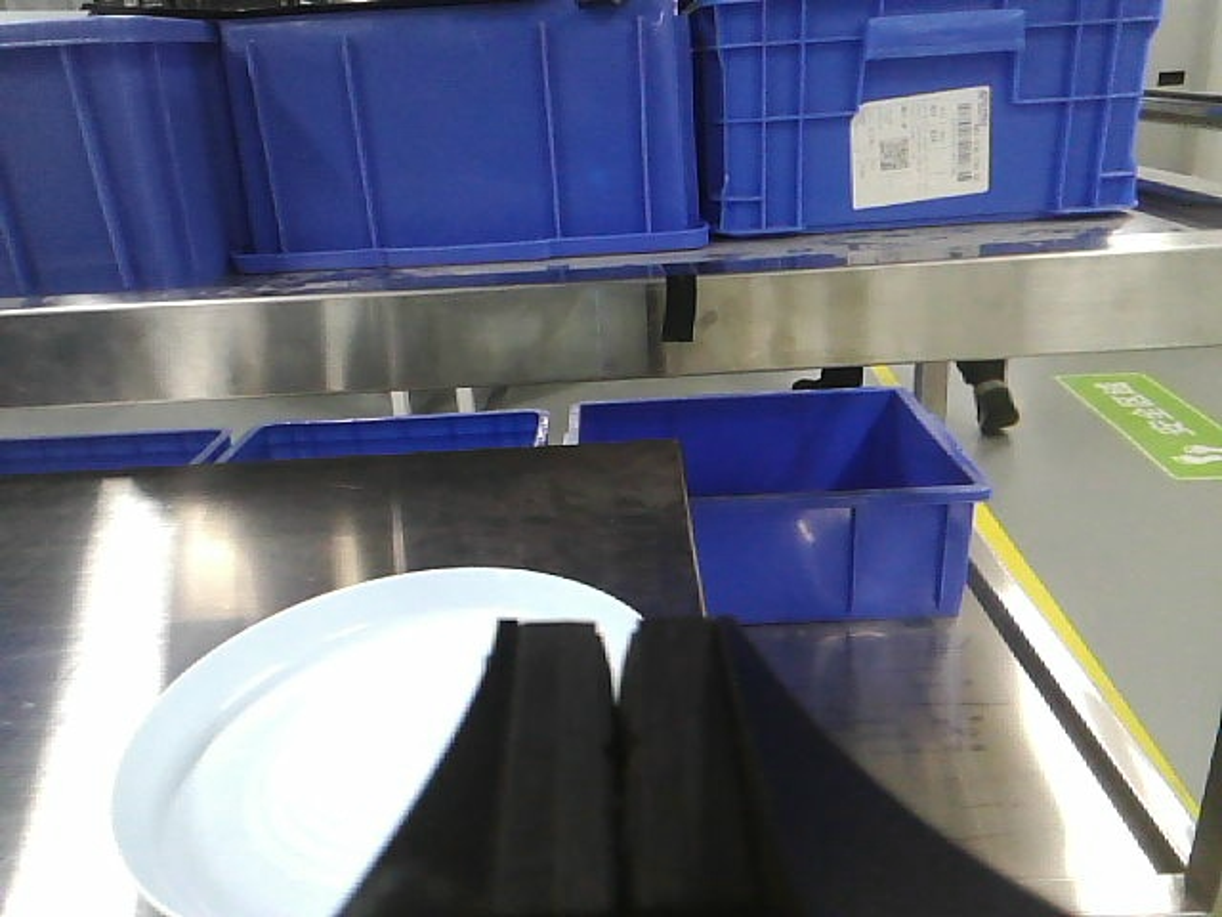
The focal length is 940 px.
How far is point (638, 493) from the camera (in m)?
0.510
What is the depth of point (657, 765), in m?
0.089
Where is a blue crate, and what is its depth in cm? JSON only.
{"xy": [833, 497], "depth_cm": 106.8}
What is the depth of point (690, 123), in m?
0.673
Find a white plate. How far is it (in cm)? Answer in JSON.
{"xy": [273, 768], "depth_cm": 32.4}
